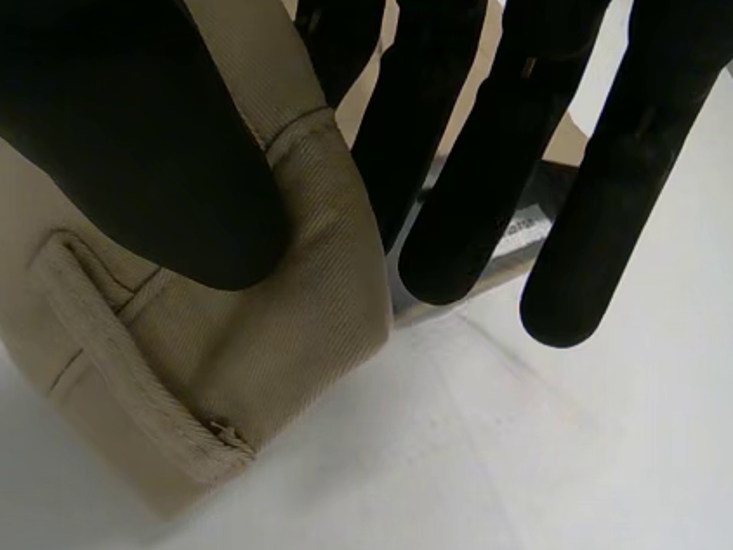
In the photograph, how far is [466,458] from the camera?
0.772 ft

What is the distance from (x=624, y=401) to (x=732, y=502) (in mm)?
76

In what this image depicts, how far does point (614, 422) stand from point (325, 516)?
6.06 inches

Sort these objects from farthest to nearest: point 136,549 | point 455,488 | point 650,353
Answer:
point 650,353, point 455,488, point 136,549

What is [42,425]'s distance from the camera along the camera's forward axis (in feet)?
0.534

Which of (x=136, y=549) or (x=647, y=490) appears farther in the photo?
(x=647, y=490)

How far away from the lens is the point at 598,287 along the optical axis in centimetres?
11.8

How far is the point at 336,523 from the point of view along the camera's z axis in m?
0.196

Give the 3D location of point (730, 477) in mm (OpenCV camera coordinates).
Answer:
(174, 97, 323)

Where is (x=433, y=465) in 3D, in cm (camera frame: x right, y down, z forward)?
(2.2, 6.4, 22.6)

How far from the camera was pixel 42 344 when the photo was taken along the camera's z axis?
14.8 cm

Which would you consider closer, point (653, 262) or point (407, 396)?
point (407, 396)

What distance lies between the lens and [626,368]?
0.316 m

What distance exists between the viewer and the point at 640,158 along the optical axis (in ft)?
0.382

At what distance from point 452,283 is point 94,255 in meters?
0.073

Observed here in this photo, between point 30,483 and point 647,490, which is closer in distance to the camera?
point 30,483

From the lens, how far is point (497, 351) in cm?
27.3

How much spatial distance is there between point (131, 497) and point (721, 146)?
529 mm

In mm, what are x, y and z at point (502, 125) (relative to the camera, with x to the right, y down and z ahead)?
(25, -28, 131)

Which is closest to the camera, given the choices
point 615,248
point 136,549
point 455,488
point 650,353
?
point 615,248

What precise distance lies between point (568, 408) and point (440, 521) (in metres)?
0.091

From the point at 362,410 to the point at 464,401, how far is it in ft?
0.152

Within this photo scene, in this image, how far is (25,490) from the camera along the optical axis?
6.10 inches
